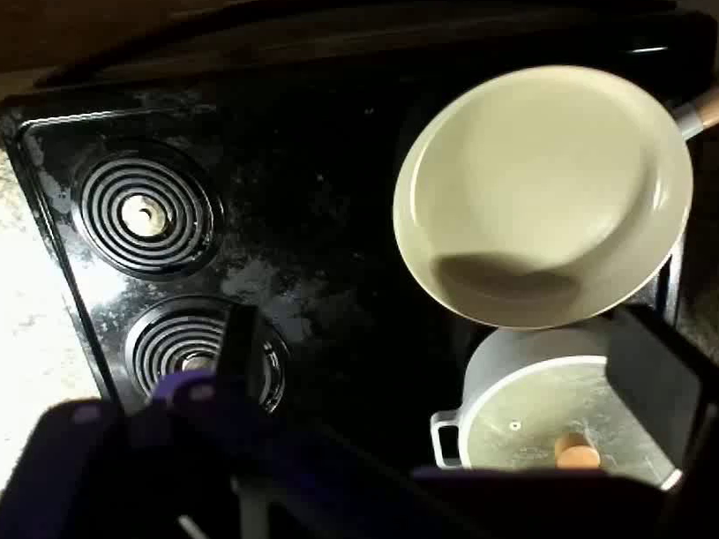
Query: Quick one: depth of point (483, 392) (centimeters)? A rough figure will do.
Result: 71
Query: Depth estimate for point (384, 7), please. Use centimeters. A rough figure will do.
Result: 76
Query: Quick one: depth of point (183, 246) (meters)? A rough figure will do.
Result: 0.77
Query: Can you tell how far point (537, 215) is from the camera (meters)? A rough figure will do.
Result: 0.72
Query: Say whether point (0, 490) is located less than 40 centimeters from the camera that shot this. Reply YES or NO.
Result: NO
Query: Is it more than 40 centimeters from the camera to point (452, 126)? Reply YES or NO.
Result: YES
